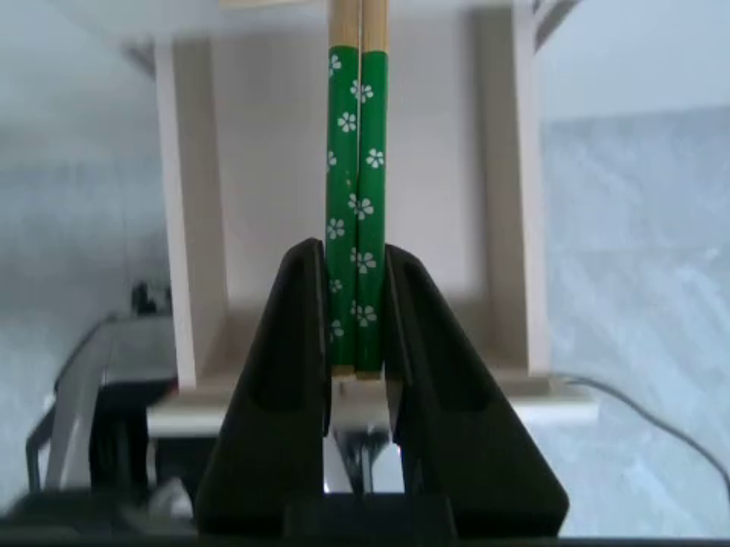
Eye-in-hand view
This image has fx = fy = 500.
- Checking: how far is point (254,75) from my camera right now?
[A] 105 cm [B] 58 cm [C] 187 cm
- B
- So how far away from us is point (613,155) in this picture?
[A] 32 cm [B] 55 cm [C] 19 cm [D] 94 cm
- D
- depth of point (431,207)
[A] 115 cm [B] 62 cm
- B
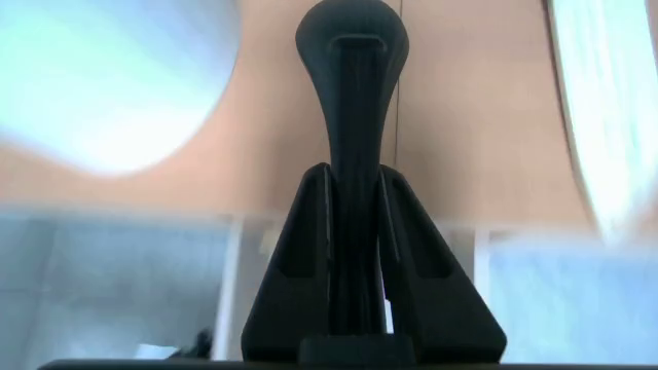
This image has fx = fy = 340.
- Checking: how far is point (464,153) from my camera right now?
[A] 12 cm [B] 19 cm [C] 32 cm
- B
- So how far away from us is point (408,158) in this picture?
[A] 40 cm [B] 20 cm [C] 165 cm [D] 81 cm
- B
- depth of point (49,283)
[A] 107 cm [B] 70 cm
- A
